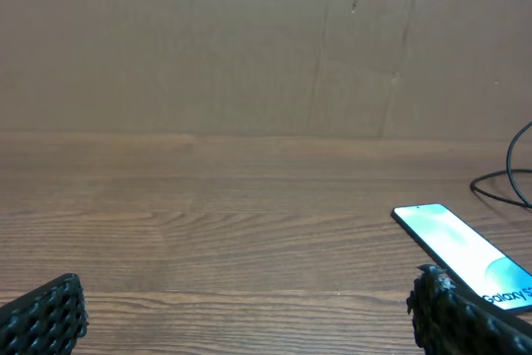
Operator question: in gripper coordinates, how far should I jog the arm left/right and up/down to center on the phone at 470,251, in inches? Right: 9.9 in / down: 5.9 in.
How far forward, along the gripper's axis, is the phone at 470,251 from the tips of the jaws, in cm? Roughly 20.3 cm.
